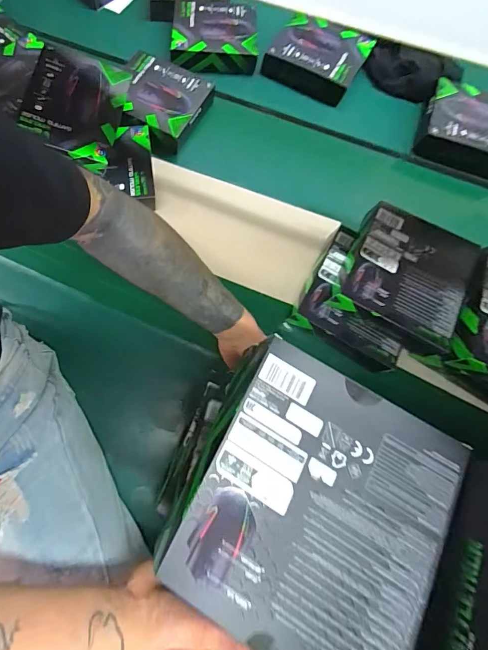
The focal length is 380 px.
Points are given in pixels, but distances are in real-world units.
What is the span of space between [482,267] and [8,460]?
677 millimetres

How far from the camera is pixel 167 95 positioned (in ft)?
2.074

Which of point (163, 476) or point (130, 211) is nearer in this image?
point (130, 211)

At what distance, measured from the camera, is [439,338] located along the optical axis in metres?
0.596

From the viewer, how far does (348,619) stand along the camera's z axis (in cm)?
30.7

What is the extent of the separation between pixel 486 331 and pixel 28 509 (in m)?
0.613

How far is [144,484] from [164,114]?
2.037 feet

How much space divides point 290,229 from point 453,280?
25.1 cm

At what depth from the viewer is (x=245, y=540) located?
0.990 ft

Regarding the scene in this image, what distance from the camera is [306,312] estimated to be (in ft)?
2.073

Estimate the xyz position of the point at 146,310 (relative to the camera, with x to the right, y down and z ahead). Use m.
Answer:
(-0.175, -0.035, 0.633)

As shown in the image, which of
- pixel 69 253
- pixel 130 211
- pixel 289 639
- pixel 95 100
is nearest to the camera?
pixel 289 639

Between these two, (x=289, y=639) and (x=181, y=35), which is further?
(x=181, y=35)

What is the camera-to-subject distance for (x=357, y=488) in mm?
320

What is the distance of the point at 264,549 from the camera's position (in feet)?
0.996

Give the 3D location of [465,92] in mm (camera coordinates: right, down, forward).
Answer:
(412, -463, 747)

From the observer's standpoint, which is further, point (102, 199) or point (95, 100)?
point (95, 100)

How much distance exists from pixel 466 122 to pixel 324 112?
0.247m

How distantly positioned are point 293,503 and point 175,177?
0.553 m

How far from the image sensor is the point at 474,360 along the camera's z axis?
1.965 feet

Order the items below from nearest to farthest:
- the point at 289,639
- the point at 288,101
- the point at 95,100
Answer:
1. the point at 289,639
2. the point at 95,100
3. the point at 288,101

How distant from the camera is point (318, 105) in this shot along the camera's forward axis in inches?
29.10

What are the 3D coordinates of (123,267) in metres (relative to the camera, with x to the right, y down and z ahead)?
(-0.136, -0.068, 0.391)
